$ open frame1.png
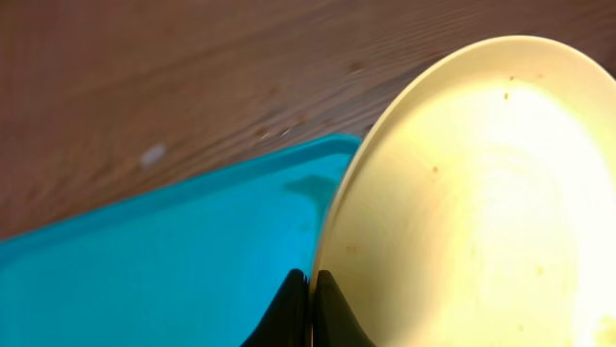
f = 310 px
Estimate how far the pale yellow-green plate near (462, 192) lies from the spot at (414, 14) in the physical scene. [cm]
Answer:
About 27.7 cm.
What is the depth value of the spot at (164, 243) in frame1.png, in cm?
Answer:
Estimated at 30.1 cm.
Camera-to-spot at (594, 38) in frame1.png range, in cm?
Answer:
The spot at (594, 38) in frame1.png sits about 30.1 cm away.
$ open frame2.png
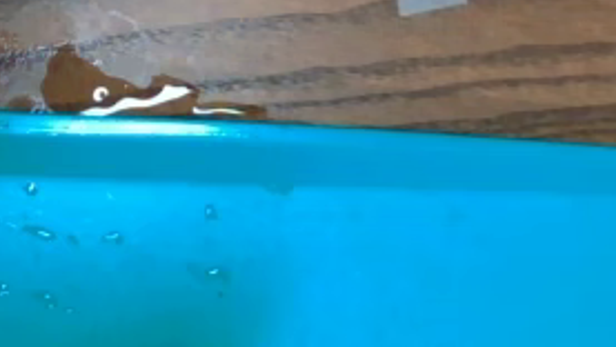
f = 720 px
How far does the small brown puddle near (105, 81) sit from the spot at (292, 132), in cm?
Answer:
About 4.9 cm.
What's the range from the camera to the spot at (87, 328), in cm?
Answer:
Roughly 18.2 cm.
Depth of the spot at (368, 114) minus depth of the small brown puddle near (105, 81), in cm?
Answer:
Depth difference is 3.2 cm.
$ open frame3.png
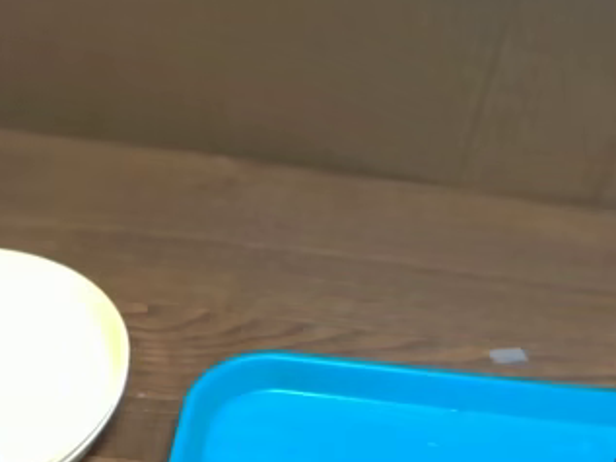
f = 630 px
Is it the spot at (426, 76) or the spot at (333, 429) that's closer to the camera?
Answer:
The spot at (333, 429) sits closer.
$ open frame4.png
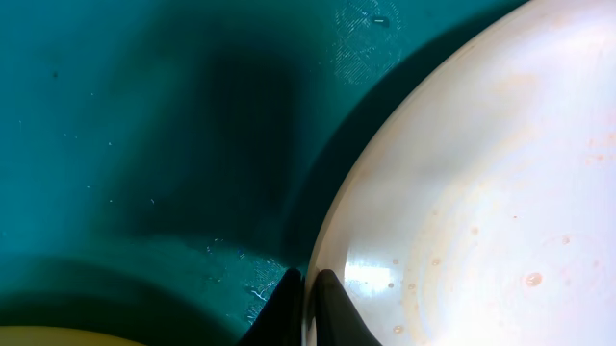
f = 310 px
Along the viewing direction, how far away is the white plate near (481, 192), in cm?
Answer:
The depth is 9.8 cm.
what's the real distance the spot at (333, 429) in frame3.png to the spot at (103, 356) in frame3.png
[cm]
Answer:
I'd say 12.6 cm.
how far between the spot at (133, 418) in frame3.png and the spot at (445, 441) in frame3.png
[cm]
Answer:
Somewhere around 16.2 cm.
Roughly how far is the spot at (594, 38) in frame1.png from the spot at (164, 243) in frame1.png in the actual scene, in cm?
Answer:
My estimate is 46.2 cm.
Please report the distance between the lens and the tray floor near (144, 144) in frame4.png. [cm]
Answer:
The camera is 8.4 cm from the tray floor near (144, 144) in frame4.png.
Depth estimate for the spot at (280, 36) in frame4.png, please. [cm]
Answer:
8.0 cm from the camera.
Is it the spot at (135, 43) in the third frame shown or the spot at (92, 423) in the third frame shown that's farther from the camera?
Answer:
I'd go with the spot at (135, 43) in the third frame shown.
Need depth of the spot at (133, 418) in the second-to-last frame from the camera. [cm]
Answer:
Approximately 31.4 cm.
